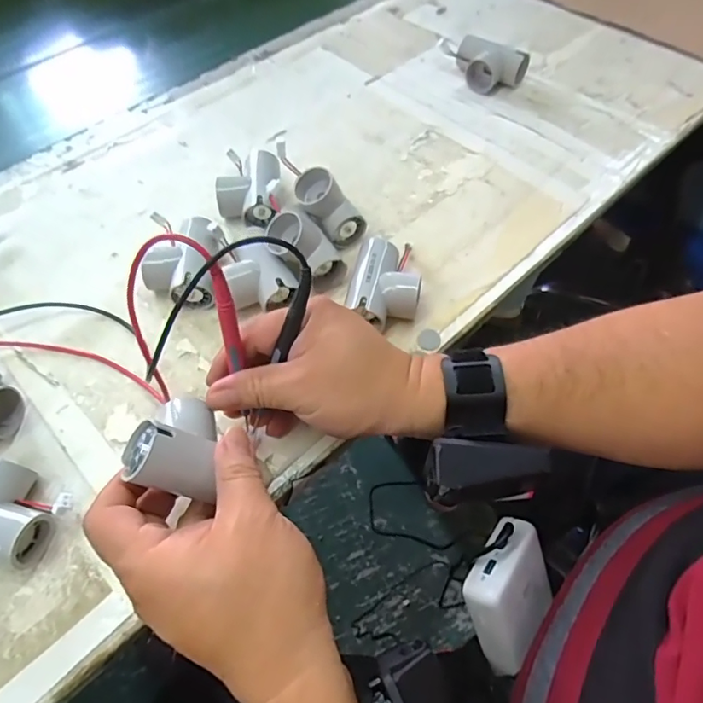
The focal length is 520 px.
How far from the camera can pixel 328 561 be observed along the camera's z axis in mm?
1024

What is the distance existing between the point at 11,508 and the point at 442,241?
0.37 m

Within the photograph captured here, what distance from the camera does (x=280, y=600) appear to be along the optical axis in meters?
0.23

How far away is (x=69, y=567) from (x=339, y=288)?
0.27 meters

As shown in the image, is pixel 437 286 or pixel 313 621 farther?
pixel 437 286

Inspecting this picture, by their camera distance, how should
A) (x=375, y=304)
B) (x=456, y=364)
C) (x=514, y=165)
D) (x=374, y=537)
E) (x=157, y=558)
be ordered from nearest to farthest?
(x=157, y=558)
(x=456, y=364)
(x=375, y=304)
(x=514, y=165)
(x=374, y=537)

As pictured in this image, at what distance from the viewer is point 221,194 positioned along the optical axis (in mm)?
451

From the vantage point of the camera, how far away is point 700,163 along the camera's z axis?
2.211 ft

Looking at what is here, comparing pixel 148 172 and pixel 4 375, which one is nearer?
pixel 4 375

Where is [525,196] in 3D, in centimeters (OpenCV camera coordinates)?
(16.3, -14.5, 48.5)

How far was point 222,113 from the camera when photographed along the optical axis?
55.7 centimetres

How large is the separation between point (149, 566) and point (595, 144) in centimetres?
53.9

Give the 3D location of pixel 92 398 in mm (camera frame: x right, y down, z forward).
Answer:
(-190, 35, 378)

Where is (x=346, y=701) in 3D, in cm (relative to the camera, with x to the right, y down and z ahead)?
(-0.2, 15.7, 23.1)

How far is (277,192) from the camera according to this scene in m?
0.43

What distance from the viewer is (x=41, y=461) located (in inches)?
13.88

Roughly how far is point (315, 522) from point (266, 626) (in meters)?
0.88

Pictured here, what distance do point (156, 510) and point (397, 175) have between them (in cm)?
37.3

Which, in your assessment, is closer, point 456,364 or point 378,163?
point 456,364

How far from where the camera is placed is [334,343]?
302mm

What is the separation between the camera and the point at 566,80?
57.9 cm

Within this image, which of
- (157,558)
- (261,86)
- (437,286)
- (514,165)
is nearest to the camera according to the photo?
(157,558)

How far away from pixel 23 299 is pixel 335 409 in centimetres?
30.6
